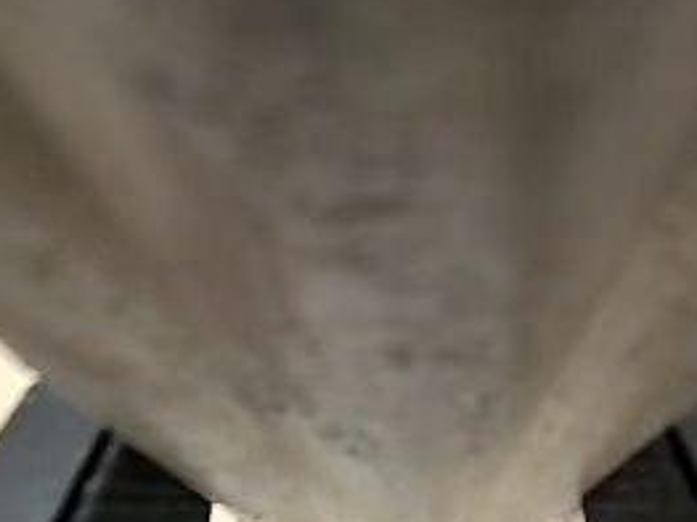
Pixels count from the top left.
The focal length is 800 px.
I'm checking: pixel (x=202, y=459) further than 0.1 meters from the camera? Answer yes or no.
no

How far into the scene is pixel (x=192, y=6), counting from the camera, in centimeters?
roughly 4.2 centimeters

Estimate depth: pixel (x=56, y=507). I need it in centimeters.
roughly 6.2 centimeters

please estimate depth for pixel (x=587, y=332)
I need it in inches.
roughly 2.3 inches

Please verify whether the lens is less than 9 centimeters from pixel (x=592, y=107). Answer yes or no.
yes

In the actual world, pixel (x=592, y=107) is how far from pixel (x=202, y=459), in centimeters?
roughly 4.6 centimeters

